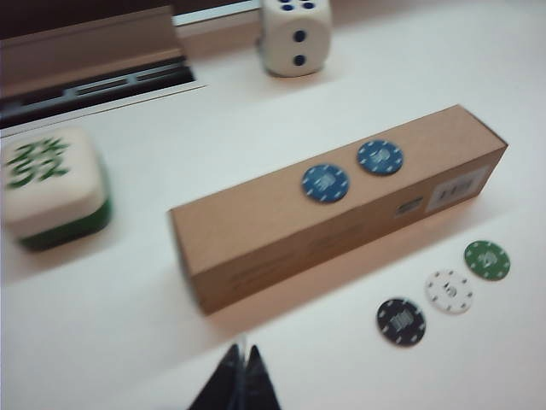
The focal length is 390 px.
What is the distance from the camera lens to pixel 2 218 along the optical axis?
1.063 ft

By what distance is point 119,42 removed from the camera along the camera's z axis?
525 mm

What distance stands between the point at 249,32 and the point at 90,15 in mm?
217

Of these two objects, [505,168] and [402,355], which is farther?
[505,168]

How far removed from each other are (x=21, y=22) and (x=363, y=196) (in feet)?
1.642

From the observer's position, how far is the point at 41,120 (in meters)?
0.472

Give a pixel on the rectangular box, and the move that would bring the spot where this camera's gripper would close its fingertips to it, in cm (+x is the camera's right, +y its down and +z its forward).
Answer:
[341, 209], offset (5.8, -3.5, 20.9)

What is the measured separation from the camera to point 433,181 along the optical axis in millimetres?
331

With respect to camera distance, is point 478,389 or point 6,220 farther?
point 6,220

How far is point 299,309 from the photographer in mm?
326

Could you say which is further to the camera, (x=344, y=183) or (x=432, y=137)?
(x=432, y=137)

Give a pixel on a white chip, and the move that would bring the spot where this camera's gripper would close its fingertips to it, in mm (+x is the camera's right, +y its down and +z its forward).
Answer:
(450, 291), offset (154, 35, 237)

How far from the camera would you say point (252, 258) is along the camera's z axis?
11.43 inches

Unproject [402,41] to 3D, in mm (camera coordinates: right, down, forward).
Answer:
(175, -236, 560)

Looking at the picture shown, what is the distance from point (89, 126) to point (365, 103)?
335 millimetres

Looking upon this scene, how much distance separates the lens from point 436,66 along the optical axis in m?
0.523

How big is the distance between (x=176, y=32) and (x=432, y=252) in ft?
1.468

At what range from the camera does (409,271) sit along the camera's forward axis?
13.59 inches

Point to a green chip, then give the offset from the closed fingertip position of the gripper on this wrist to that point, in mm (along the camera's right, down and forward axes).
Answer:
(486, 260), offset (194, 11, 254)

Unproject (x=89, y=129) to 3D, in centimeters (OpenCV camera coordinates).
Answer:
(-22.6, -9.1, 46.1)

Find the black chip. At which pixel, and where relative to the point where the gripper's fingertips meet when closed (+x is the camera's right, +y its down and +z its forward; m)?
(401,321), offset (0.108, 0.057, 0.223)
